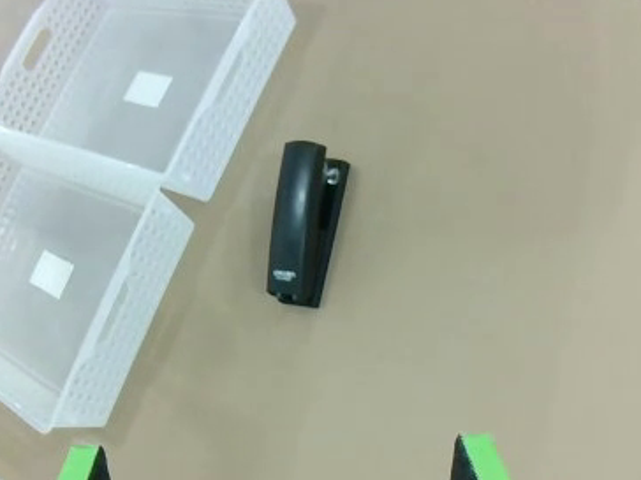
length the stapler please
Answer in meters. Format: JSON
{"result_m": 0.114}
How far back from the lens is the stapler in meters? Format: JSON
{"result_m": 0.447}
